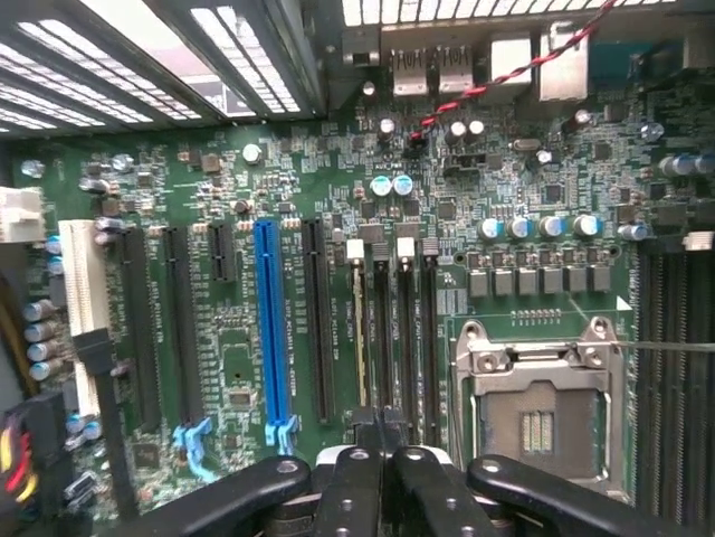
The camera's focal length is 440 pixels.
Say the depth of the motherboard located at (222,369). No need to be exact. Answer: 20 cm.
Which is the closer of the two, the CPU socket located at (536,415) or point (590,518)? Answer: Point (590,518).
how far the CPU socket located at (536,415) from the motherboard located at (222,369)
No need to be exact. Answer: 14 cm.
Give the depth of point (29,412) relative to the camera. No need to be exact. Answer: 19 cm.
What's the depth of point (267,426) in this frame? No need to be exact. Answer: 19 cm.
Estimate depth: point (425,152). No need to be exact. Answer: 19 cm.
